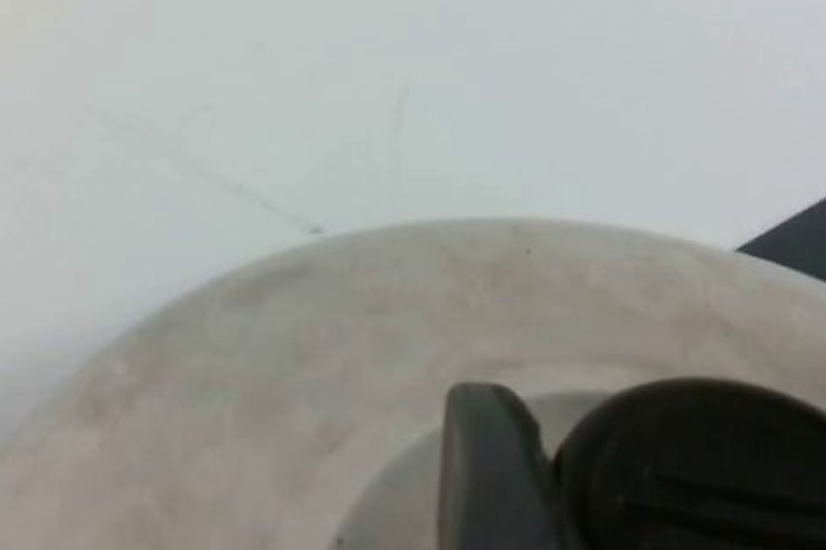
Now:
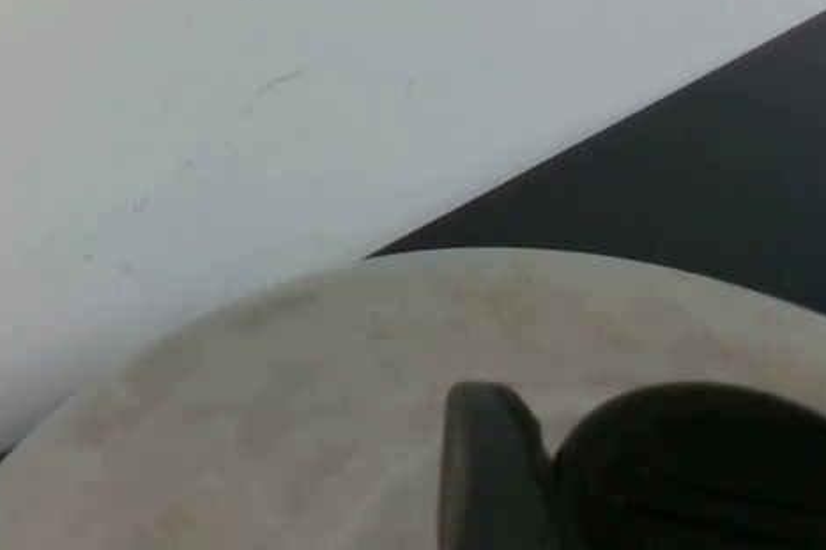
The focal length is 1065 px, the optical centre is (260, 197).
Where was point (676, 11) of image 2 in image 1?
[724, 191]
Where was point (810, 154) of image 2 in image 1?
out of view
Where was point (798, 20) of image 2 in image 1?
out of view
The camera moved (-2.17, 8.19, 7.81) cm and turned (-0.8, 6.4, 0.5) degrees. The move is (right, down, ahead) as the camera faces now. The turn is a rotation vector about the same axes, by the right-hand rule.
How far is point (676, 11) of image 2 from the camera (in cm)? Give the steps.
Match in image 1: (724, 191)
Lens distortion: small
Without the rotation = (724, 191) rotated by (0.8, -6.4, -0.5) degrees = (588, 173)
Disparity in y = 173 - 11 = 162 px
Pixels from centre = 173 - 197 = -24 px
Depth = (focal length * move down - pixels from centre * move ahead) / disparity = (1065 * 8.19 - (-24) * 7.81) / 162 = (8722.35 - (-187.44)) / 162 = 8909.79 / 162 = 55.0 cm
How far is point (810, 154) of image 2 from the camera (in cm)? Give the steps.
Match in image 1: out of view, so can't triangulate
Depth: about 55.7 cm
